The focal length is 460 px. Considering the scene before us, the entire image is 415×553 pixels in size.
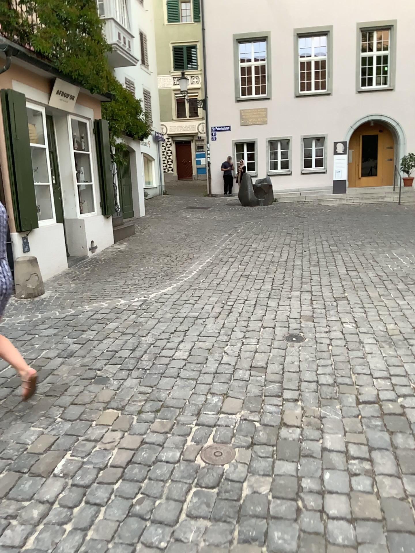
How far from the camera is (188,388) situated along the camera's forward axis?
3.23 meters

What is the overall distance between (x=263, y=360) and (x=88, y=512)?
187 centimetres

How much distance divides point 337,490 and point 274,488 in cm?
29

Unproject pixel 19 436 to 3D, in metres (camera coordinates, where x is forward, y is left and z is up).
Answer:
(2.71, 1.11, -0.95)

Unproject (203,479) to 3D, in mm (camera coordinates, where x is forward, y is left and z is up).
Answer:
(2301, 26, -1021)

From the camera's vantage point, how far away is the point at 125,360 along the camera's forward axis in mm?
3723

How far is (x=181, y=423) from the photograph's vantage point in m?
2.81

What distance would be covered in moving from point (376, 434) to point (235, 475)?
0.88 meters

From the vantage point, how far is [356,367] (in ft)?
11.3

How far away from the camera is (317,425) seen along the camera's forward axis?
8.95 ft

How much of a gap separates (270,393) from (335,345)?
987 millimetres

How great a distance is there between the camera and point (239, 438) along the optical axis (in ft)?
8.66

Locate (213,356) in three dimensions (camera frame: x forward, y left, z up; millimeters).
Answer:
(3758, -46, -664)

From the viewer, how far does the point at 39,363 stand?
146 inches

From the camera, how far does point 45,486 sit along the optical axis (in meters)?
2.28

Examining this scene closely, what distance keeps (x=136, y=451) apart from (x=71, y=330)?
2.12 m

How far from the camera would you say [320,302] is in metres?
4.96
